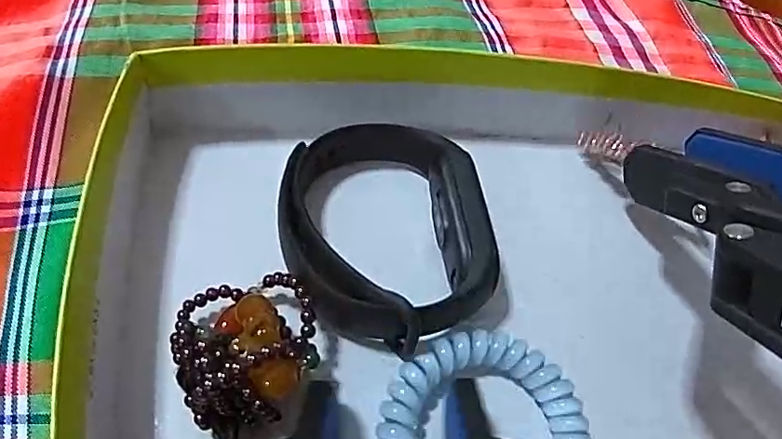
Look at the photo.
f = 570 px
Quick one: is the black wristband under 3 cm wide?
No.

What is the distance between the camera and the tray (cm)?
14.2 cm.

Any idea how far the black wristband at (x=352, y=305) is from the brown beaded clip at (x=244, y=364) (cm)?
3.0 cm.

